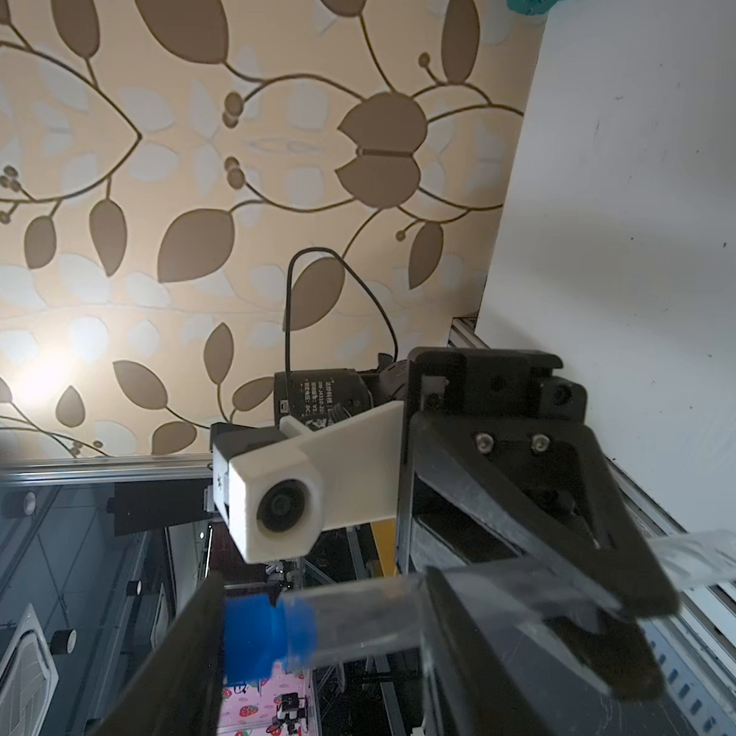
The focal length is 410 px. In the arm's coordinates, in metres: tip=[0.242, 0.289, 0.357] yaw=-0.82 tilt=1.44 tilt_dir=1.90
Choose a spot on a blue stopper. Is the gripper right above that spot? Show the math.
Blue stopper: at (263, 637)
Where the gripper would land: (344, 594)
Gap right in the image ≈ 0.002 m
Gap up in the image ≈ -0.007 m
Image right, in the arm's axes = (cos(yaw), sin(yaw)) = (cos(-0.82), sin(-0.82)) = (0.682, -0.731)
Image up, in the arm's axes = (-sin(yaw), cos(yaw)) = (0.731, 0.682)
Move = gap right × image right + gap up × image up = 0.002 × (0.682, -0.731) + (-0.007) × (0.731, 0.682) = (-0.004, -0.006) m
Goal = tip + move = (0.242, 0.289) + (-0.004, -0.006) = (0.238, 0.283) m
Length of the move = √((-0.004)² + (-0.006)²) = 0.007 m
Lined up (within 0.02 m)? 0.007 < 0.02, so yes
